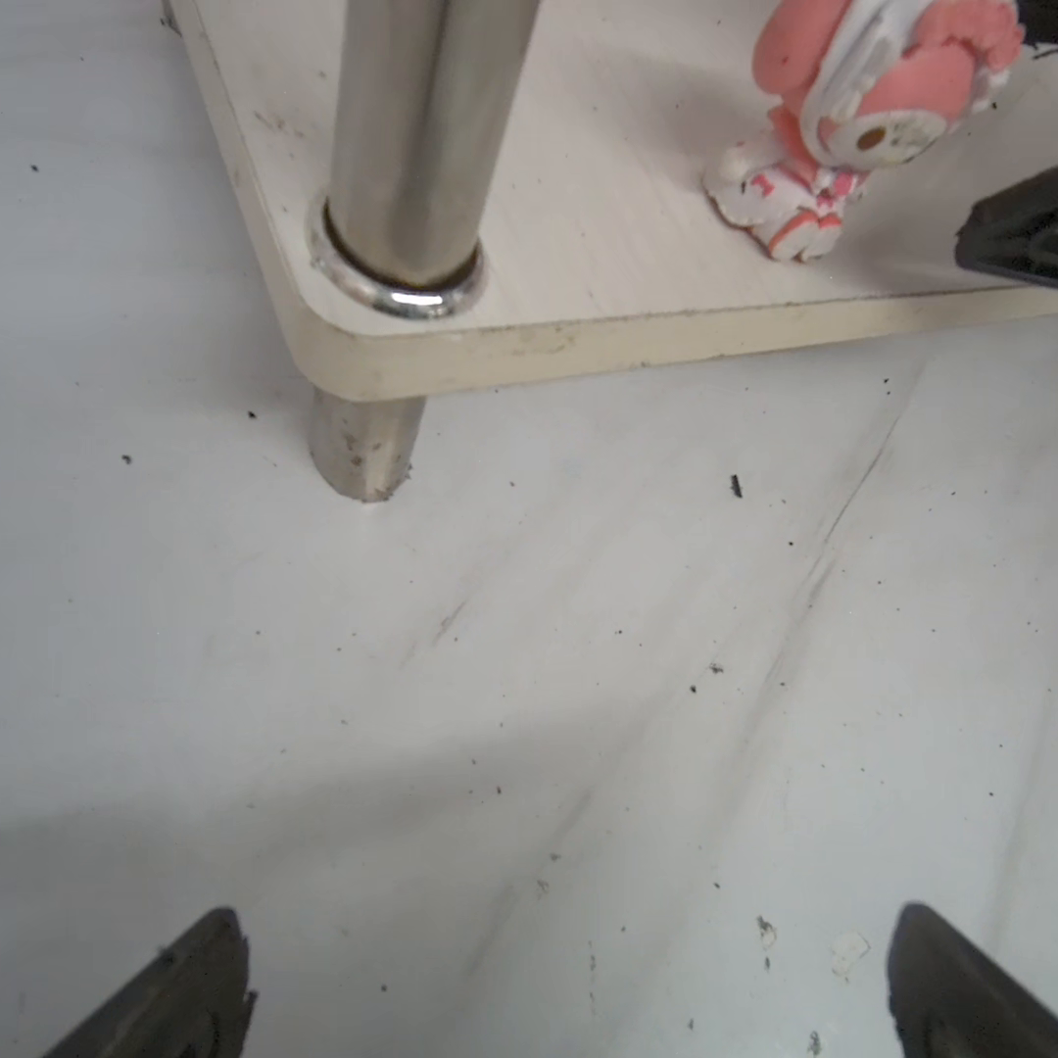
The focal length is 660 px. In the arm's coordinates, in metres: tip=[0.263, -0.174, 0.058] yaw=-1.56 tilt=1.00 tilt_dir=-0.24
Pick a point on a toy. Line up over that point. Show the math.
Toy: at (878, 71)
Spot straight below the gripper: (473, 951)
Offset right in the picture ~ 0.038 m
Offset up in the picture ~ 0.132 m
Picture right, in the arm's axes = (cos(yaw), sin(yaw)) = (cos(-1.56), sin(-1.56)) = (0.011, -1.000)
Picture up, in the arm's axes = (-sin(yaw), cos(yaw)) = (1.000, 0.011)
Move = offset right * picture right + offset up * picture up = 0.038 * (0.011, -1.000) + 0.132 * (1.000, 0.011) = (0.132, -0.037) m
Goal = tip + move = (0.263, -0.174) + (0.132, -0.037) = (0.395, -0.211) m
Length of the move = sqrt(0.132**2 + (-0.037)**2) = 0.137 m
Lined up to begin with (within 0.02 m)? 0.137 >= 0.02, so no
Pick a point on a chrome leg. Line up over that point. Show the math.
Chrome leg: at (361, 438)
Spot straight below the gripper: (473, 951)
Offset right in the picture ~ -0.038 m
Offset up in the picture ~ 0.094 m
Picture right, in the arm's axes = (cos(yaw), sin(yaw)) = (cos(-1.56), sin(-1.56)) = (0.011, -1.000)
Picture up, in the arm's axes = (-sin(yaw), cos(yaw)) = (1.000, 0.011)
Move = offset right * picture right + offset up * picture up = -0.038 * (0.011, -1.000) + 0.094 * (1.000, 0.011) = (0.094, 0.039) m
Goal = tip + move = (0.263, -0.174) + (0.094, 0.039) = (0.357, -0.135) m
Length of the move = sqrt(0.094**2 + 0.039**2) = 0.102 m
Lined up to begin with (within 0.02 m)? 0.102 >= 0.02, so no
